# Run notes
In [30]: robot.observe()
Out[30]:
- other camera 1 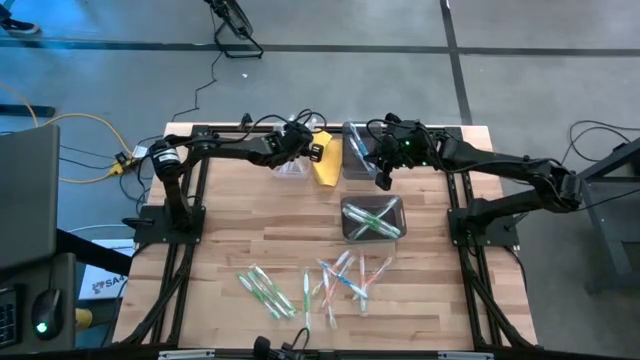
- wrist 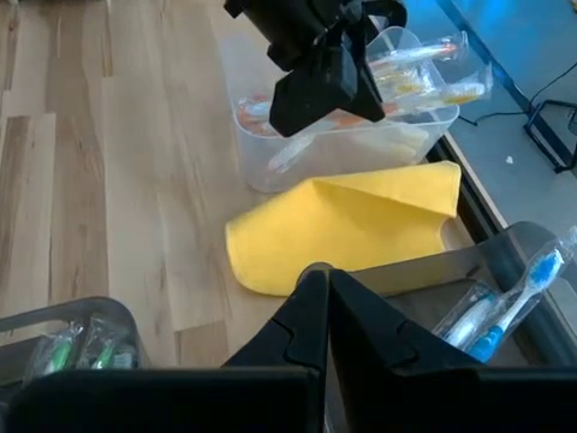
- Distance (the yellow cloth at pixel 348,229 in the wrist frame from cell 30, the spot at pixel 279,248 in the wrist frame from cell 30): 6.7cm.
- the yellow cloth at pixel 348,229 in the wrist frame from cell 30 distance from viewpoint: 34.1cm.
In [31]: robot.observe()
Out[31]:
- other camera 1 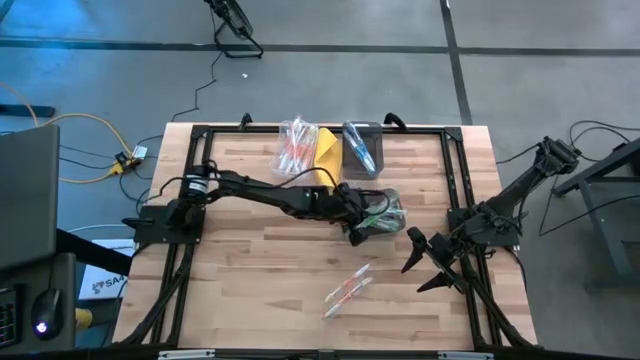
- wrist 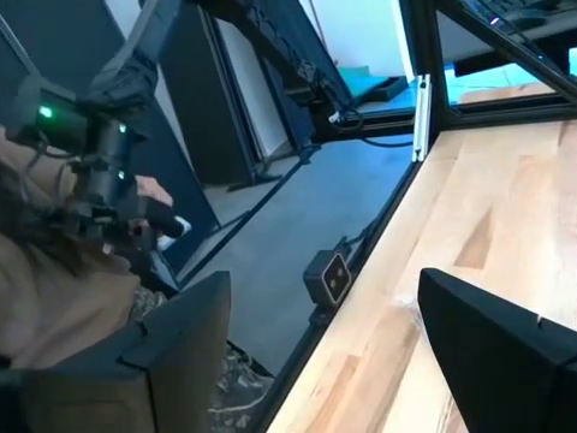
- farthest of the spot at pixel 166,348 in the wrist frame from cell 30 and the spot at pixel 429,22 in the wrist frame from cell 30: The spot at pixel 429,22 in the wrist frame from cell 30.
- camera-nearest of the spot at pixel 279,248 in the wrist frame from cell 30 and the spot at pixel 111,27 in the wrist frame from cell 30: The spot at pixel 279,248 in the wrist frame from cell 30.
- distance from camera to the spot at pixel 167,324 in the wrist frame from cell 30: 29.2cm.
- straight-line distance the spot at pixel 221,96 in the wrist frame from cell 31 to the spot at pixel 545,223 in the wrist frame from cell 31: 253.3cm.
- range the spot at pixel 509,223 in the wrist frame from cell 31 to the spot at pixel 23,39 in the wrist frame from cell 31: 189.3cm.
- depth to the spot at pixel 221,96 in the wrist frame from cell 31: 269.9cm.
